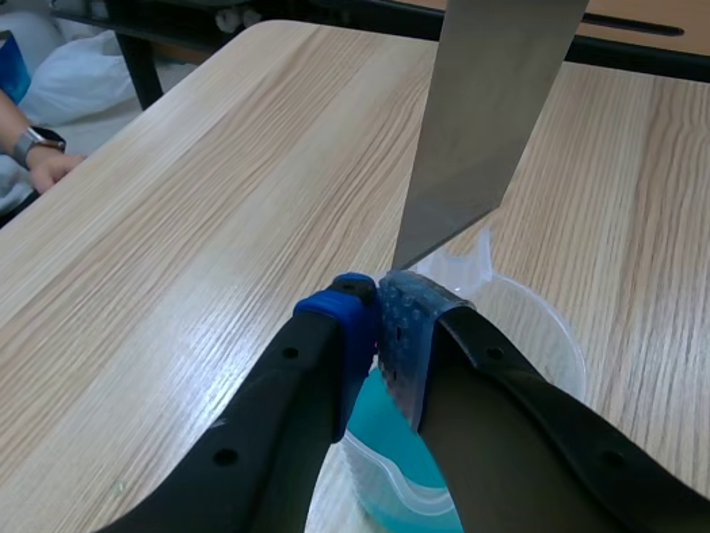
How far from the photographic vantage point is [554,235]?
13.61 inches

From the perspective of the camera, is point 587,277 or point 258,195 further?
point 258,195

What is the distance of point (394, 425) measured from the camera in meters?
0.244

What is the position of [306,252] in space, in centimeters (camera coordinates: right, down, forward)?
(-3.1, -0.9, 34.3)

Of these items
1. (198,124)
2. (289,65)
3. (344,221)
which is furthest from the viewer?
(289,65)

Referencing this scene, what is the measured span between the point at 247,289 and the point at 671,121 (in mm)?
355

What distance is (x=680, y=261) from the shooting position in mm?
329

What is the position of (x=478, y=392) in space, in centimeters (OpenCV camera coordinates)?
(1.9, 1.9, 8.2)

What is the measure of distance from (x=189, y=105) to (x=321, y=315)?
0.425 meters

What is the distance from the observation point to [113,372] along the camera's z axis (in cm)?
28.6

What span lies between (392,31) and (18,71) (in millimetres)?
1626

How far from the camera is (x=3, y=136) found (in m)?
0.691

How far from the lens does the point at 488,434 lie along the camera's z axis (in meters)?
0.081

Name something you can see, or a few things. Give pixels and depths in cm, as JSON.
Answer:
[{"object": "blue liquid", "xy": [393, 431], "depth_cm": 24.2}]

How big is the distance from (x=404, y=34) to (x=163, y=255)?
0.400 metres

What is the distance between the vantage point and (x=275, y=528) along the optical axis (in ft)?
0.220

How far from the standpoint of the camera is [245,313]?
0.311m

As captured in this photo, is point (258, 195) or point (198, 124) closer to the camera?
point (258, 195)
